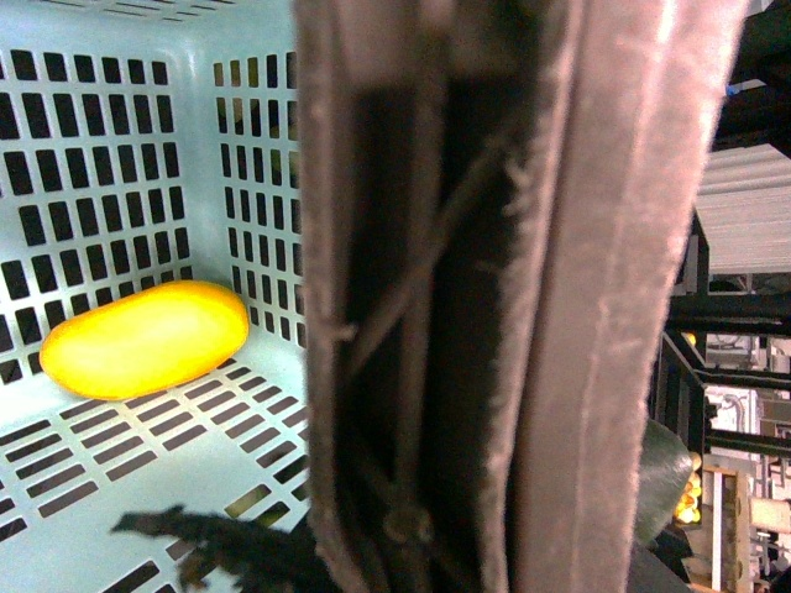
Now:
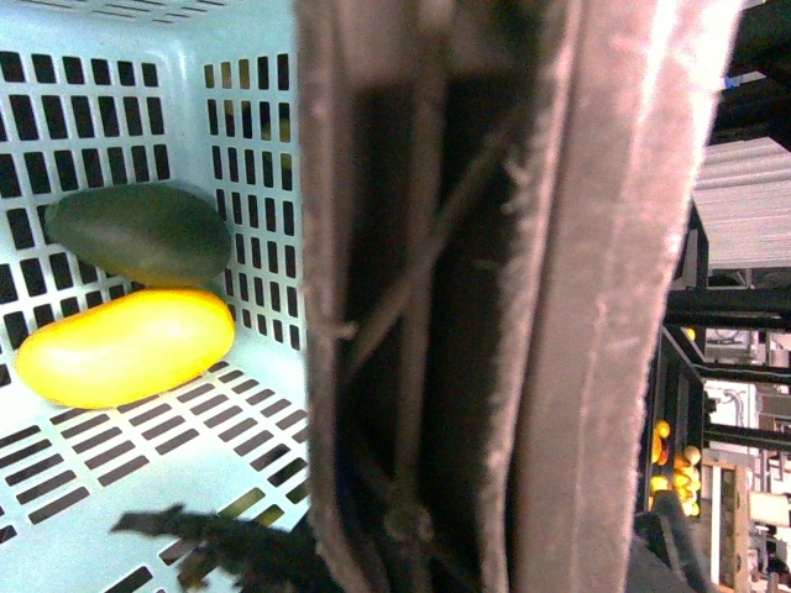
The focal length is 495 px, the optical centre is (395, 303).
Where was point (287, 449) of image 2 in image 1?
[293, 446]
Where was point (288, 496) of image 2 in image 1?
[294, 492]
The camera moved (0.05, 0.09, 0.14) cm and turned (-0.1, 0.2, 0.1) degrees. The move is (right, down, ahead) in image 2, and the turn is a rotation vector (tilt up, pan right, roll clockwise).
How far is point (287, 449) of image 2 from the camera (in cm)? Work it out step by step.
In image 1: (293, 446)
Lens distortion: small
With the camera's turn undone = (293, 446) rotated by (0.1, -0.2, -0.1) degrees = (291, 445)
Parallax in x = 291 - 287 = 4 px, too small to triangulate
Depth ≈ 26.2 cm
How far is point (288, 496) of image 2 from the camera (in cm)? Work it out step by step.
In image 1: (294, 492)
Lens distortion: small
With the camera's turn undone = (294, 492) rotated by (0.1, -0.2, -0.1) degrees = (293, 491)
Parallax in x = 293 - 288 = 5 px, too small to triangulate
Depth ≈ 24.8 cm
